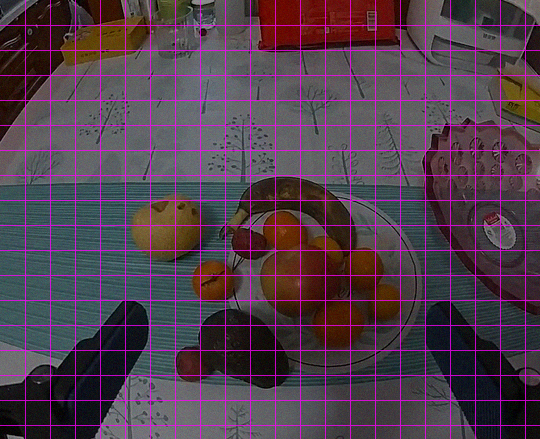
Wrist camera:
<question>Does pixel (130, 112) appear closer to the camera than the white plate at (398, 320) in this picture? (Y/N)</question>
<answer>N</answer>
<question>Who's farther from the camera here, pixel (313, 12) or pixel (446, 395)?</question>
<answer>Pixel (313, 12)</answer>
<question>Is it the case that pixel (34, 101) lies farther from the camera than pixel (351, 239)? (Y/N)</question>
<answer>Y</answer>
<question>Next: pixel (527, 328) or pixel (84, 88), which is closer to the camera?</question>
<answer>Pixel (527, 328)</answer>
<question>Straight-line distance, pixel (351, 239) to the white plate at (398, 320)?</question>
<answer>97 mm</answer>
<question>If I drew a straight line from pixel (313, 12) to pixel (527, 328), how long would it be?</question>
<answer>599 mm</answer>
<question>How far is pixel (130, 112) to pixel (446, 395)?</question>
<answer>567 mm</answer>
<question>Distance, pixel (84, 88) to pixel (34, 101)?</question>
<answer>130 mm</answer>
